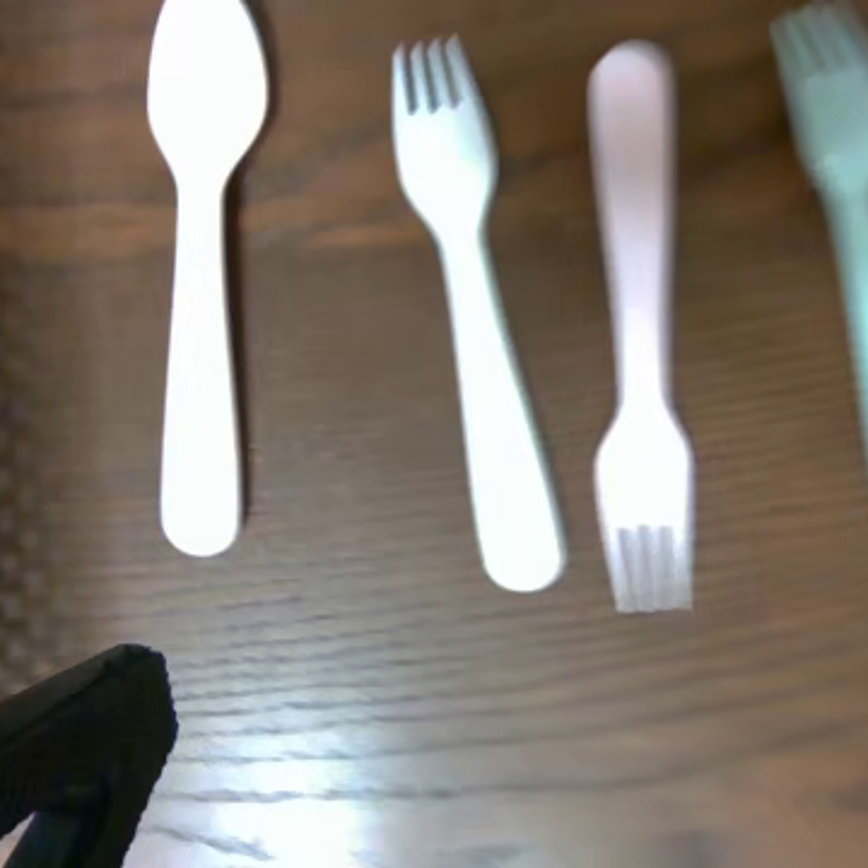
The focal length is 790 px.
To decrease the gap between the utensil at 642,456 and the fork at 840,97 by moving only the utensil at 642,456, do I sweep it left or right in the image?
right
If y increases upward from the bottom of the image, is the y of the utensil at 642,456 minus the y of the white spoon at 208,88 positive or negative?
negative
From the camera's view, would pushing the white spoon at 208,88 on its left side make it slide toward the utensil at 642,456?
yes
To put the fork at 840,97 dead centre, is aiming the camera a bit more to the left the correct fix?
no
